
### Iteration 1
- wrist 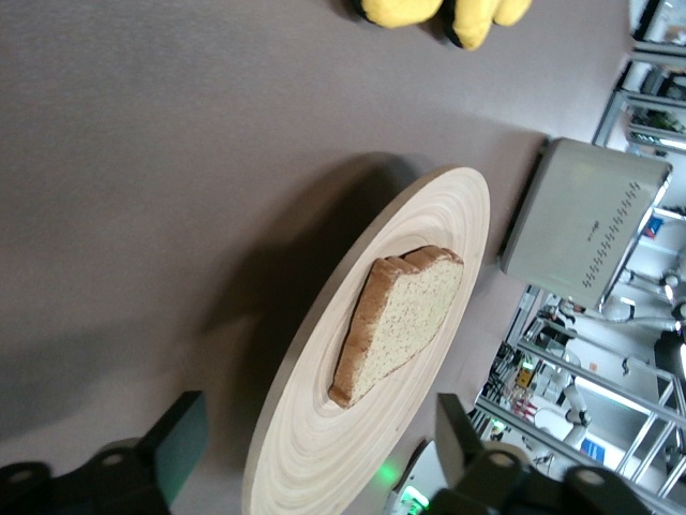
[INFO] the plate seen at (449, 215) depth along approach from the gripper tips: 16.4 centimetres
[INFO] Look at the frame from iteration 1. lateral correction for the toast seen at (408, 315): right

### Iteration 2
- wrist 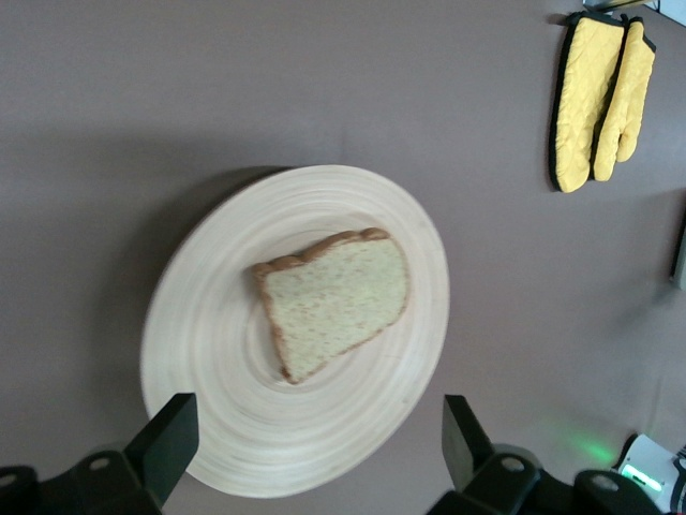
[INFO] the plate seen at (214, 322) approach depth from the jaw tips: 16.6 centimetres
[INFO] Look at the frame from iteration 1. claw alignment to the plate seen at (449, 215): right: 9.0 centimetres, then up: 8.4 centimetres
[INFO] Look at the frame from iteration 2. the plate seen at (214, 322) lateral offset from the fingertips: left: 9.5 centimetres
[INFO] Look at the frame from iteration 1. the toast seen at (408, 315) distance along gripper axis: 15.9 centimetres
